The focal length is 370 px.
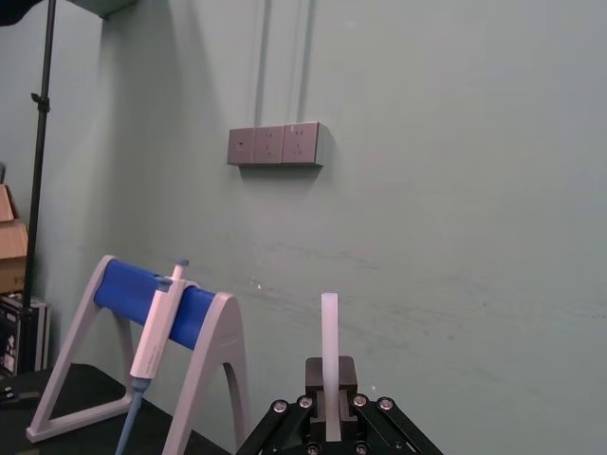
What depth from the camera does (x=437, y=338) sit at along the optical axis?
65.5cm

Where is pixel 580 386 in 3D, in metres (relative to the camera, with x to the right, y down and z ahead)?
(0.397, 0.222, 0.537)

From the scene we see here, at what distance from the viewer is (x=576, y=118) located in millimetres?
554

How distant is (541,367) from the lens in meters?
0.565

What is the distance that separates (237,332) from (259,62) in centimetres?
72.1

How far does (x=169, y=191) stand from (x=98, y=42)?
0.759m

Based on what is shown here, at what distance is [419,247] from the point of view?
680 millimetres

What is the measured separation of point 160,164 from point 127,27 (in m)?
0.553

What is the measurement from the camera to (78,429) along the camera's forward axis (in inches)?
22.86

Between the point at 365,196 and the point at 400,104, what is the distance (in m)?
0.187

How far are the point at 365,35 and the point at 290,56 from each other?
7.49 inches

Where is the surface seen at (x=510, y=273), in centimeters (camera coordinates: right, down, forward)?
(32.5, 6.4, 59.4)

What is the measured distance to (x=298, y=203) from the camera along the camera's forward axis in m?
0.837

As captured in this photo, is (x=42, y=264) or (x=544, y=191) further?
(x=42, y=264)

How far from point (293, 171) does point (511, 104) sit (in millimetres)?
443

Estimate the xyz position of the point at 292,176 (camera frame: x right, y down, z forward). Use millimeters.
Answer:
(-33, -129, 849)

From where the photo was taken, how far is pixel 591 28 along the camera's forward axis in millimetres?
550

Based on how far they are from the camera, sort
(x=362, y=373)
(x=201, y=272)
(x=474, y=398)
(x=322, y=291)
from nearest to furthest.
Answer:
(x=474, y=398) → (x=362, y=373) → (x=322, y=291) → (x=201, y=272)

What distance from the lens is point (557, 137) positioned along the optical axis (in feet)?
1.857

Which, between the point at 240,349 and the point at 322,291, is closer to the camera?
the point at 240,349

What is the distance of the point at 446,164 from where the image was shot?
0.658m

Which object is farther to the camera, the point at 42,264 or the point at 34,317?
the point at 42,264

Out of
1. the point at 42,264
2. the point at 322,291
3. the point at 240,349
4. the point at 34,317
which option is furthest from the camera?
the point at 42,264
